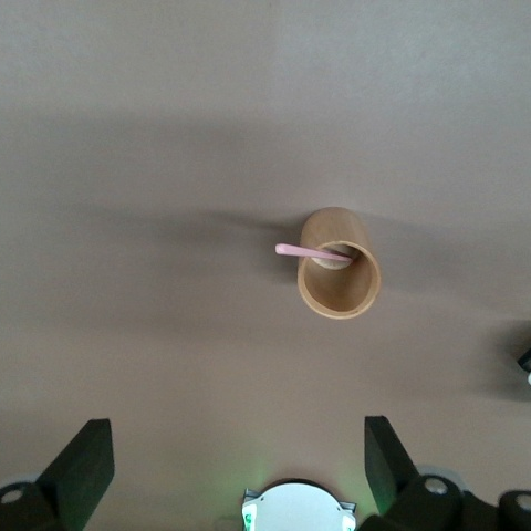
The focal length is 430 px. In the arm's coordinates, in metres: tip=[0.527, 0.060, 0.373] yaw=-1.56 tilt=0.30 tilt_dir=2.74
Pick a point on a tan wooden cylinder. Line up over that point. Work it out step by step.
Tan wooden cylinder: pixel (339, 293)
Going straight down, the gripper lands at: (295, 197)
Offset right in the picture ≈ 0.052 m
Offset up in the picture ≈ -0.086 m
Picture right, in the arm's axes = (cos(yaw), sin(yaw)) = (cos(-1.56), sin(-1.56)) = (0.011, -1.000)
Picture up, in the arm's axes = (-sin(yaw), cos(yaw)) = (1.000, 0.011)
Move = offset right × picture right + offset up × picture up = 0.052 × (0.011, -1.000) + (-0.086) × (1.000, 0.011) = (-0.085, -0.053) m
New position = tip + move = (0.527, 0.060) + (-0.085, -0.053) = (0.442, 0.007) m
Length of the move = √((-0.085)² + (-0.053)²) = 0.100 m
Lined up before moving (within 0.02 m)? 0.100 ≥ 0.02, so no
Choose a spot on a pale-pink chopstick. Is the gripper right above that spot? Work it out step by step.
Pale-pink chopstick: pixel (284, 249)
Going straight down, the gripper lands at: (295, 197)
Offset right in the picture ≈ -0.003 m
Offset up in the picture ≈ -0.018 m
Picture right, in the arm's axes = (cos(yaw), sin(yaw)) = (cos(-1.56), sin(-1.56)) = (0.011, -1.000)
Picture up, in the arm's axes = (-sin(yaw), cos(yaw)) = (1.000, 0.011)
Move = offset right × picture right + offset up × picture up = -0.003 × (0.011, -1.000) + (-0.018) × (1.000, 0.011) = (-0.018, 0.003) m
New position = tip + move = (0.527, 0.060) + (-0.018, 0.003) = (0.509, 0.063) m
Length of the move = √((-0.018)² + 0.003²) = 0.018 m
Lined up (within 0.02 m)? 0.018 < 0.02, so yes
